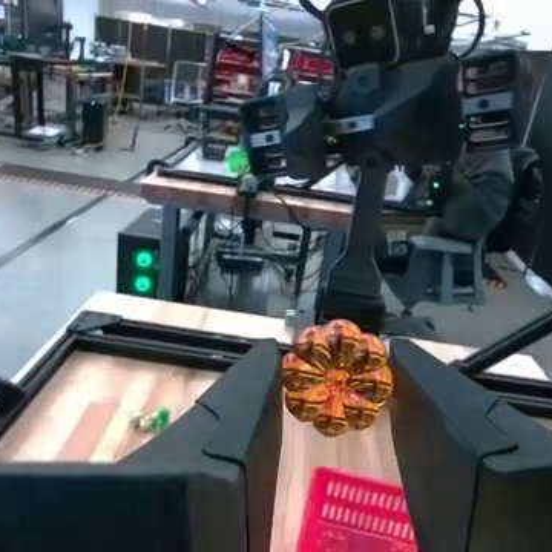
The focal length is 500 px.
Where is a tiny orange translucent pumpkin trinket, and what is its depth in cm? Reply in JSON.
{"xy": [336, 373], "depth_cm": 10.4}
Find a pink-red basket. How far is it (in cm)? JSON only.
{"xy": [356, 514], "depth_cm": 47.1}
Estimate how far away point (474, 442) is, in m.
0.064
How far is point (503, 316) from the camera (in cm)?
309.3
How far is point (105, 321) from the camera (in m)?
0.730
